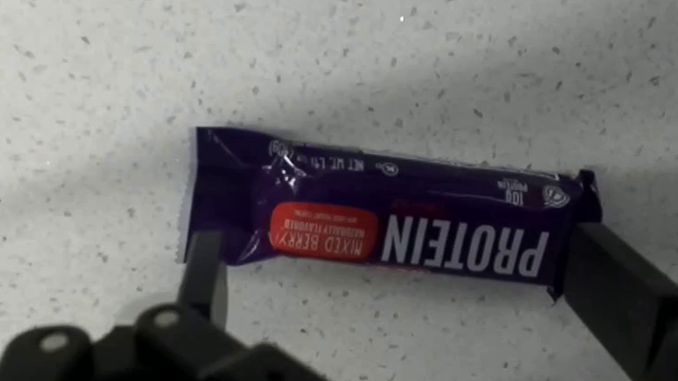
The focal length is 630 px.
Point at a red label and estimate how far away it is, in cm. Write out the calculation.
Location: (327, 232)
Edge pixels: (270, 224), (376, 238)
Size in the image = √((376 − 270)² + (238 − 224)²) = 107 px
True size ≈ 3.6 cm
Distance = focal length × true size ÷ size in the image = 630 × 3.6 ÷ 107 = 21.2 cm
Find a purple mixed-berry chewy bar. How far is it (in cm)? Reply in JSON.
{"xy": [300, 199], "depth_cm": 20.9}
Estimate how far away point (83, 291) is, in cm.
23.3
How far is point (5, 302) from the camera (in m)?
0.233
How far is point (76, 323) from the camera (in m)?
0.237
